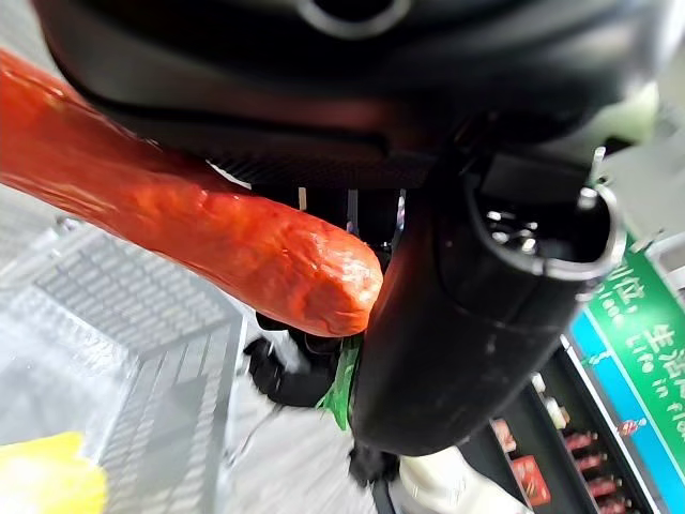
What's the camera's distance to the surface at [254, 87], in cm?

5.4

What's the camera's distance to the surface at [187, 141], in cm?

6.7

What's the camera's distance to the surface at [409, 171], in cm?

6.8

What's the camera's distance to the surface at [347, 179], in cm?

7.6

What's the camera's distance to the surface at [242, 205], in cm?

7.6

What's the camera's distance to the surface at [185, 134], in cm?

6.4

